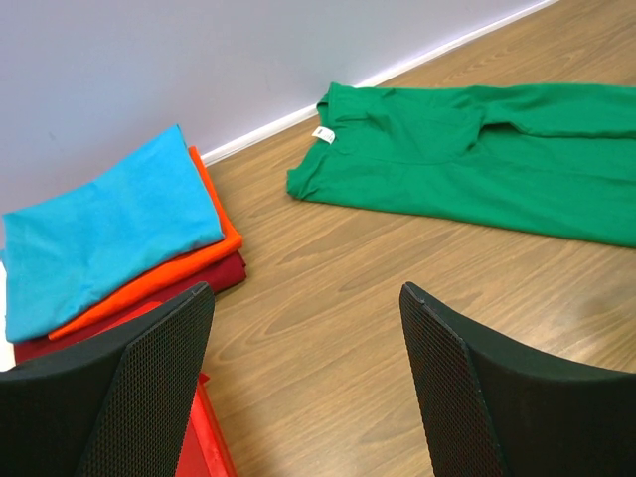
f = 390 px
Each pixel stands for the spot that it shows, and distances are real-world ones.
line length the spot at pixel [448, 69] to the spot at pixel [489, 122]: 17 centimetres
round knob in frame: False
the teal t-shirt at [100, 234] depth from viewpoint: 47 centimetres
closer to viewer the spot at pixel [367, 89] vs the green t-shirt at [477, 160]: The green t-shirt at [477, 160]
